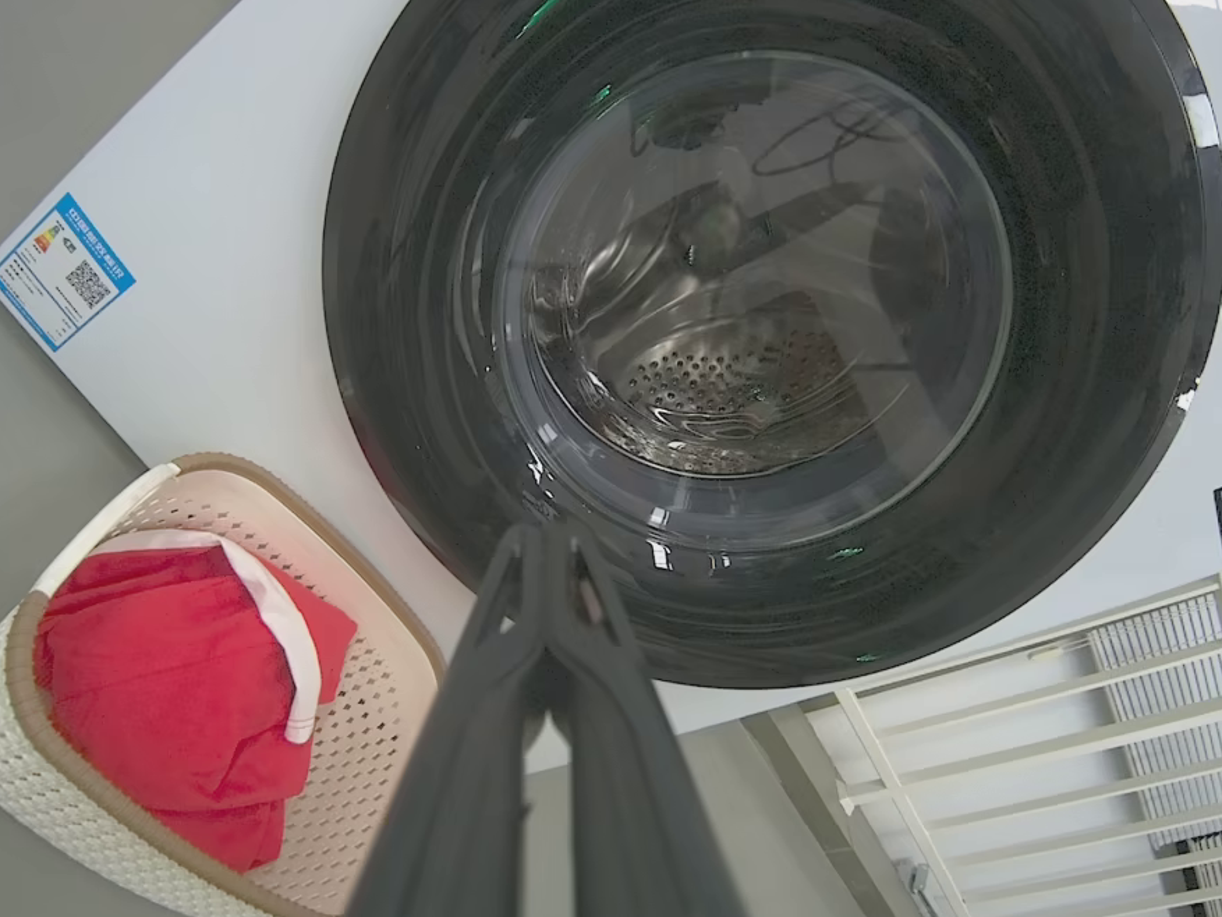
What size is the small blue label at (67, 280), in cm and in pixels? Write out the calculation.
Real size: about 5.9 cm
Endpoints: (28, 235), (96, 314)
Size in pixels = sqrt((96 - 28)^2 + (314 - 235)^2) = 104 px
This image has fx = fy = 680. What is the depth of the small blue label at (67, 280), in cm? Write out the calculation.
Depth = focal length * real size / size in pixels = 680 * 5.9 / 104 = 38.6 cm
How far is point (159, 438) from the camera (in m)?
0.43
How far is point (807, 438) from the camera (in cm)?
41.2
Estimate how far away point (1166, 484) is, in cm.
38.4
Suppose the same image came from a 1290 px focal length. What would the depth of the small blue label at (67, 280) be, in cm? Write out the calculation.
Depth = focal length * real size / size in pixels = 1290 * 5.9 / 104 = 73.2 cm
